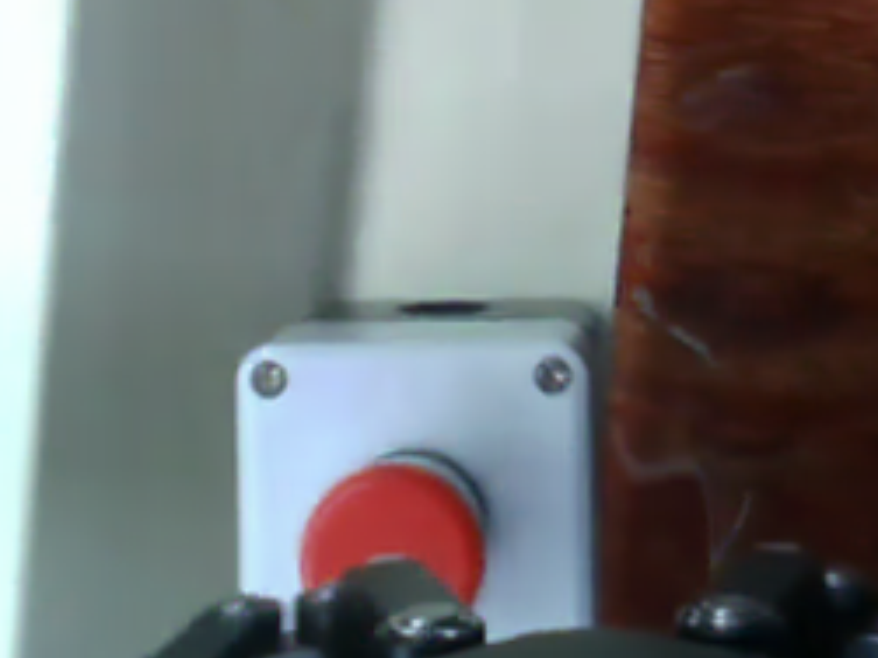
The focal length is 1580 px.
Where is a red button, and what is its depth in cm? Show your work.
Location: (393, 509)
Edge pixels: (308, 519), (482, 538)
Size in the image = √((482 − 308)² + (538 − 519)²) = 175 px
Actual size ≈ 3.2 cm
Depth = focal length × actual size / size in the image = 1580 × 3.2 / 175 = 28.9 cm
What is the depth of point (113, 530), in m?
0.389
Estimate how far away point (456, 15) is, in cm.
37.9
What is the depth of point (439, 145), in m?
0.381
